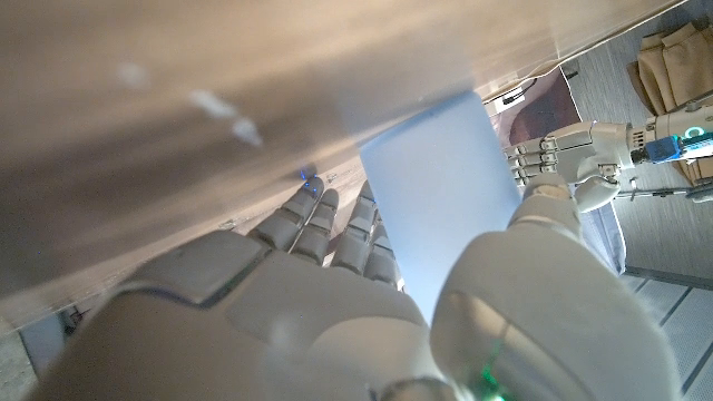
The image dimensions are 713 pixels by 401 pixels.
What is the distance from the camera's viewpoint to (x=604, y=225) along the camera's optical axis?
3.481ft

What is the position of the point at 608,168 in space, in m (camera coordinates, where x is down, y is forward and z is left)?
(-0.056, 0.372, -0.373)

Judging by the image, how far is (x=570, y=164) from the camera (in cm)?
40.7

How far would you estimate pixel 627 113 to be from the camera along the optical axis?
1.592m

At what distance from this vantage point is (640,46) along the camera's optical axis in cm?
146.7

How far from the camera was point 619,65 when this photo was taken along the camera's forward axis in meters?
1.551

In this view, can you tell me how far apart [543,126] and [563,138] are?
0.746 metres

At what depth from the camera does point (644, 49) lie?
140.5cm

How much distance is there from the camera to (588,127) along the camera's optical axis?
377 mm

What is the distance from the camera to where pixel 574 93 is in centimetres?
173.8

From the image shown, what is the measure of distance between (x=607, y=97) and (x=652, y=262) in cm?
125.0

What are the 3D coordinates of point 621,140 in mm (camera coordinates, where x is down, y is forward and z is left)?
(-90, 352, -370)

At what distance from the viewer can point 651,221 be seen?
1797 millimetres

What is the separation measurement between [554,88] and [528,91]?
0.125 m

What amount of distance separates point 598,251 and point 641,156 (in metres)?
0.984

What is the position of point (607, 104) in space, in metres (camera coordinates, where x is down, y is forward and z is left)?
(-0.644, 1.642, -1.636)

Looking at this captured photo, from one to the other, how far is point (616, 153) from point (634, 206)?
2175mm

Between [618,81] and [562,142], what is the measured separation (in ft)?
6.180
